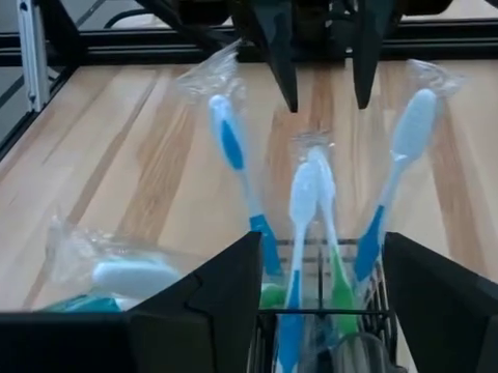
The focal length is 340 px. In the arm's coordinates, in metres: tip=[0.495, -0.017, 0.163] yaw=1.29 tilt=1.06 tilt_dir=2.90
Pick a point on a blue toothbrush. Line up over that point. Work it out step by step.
Blue toothbrush: at (412, 134)
Where the gripper would land: (323, 324)
Error right in the image ≈ 0.039 m
Error up in the image ≈ 0.048 m
Image right, in the arm's axes = (cos(yaw), sin(yaw)) = (cos(1.29), sin(1.29)) = (0.277, 0.961)
Image up, in the arm's axes = (-sin(yaw), cos(yaw)) = (-0.961, 0.277)
Move = error right × image right + error up × image up = 0.039 × (0.277, 0.961) + 0.048 × (-0.961, 0.277) = (-0.035, 0.051) m
Goal = tip + move = (0.495, -0.017) + (-0.035, 0.051) = (0.460, 0.034) m
Distance to move = √((-0.035)² + 0.051²) = 0.062 m
Lined up to begin with (within 0.02 m)? 0.062 ≥ 0.02, so no
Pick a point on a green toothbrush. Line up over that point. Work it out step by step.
Green toothbrush: at (343, 299)
Where the gripper would land: (323, 324)
Error right in the image ≈ 0.012 m
Error up in the image ≈ 0.011 m
Image right, in the arm's axes = (cos(yaw), sin(yaw)) = (cos(1.29), sin(1.29)) = (0.277, 0.961)
Image up, in the arm's axes = (-sin(yaw), cos(yaw)) = (-0.961, 0.277)
Move = error right × image right + error up × image up = 0.012 × (0.277, 0.961) + 0.011 × (-0.961, 0.277) = (-0.007, 0.015) m
Goal = tip + move = (0.495, -0.017) + (-0.007, 0.015) = (0.488, -0.002) m
Distance to move = √((-0.007)² + 0.015²) = 0.017 m
Lined up to begin with (within 0.02 m)? 0.017 < 0.02, so yes
